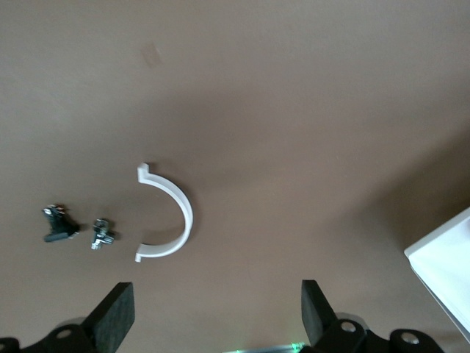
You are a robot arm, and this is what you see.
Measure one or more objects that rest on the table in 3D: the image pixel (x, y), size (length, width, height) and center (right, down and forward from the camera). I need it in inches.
- black metal fitting: [62, 226]; [2.5, 2.2, 0.9]; [-12.7, 3.3, 20.1] in

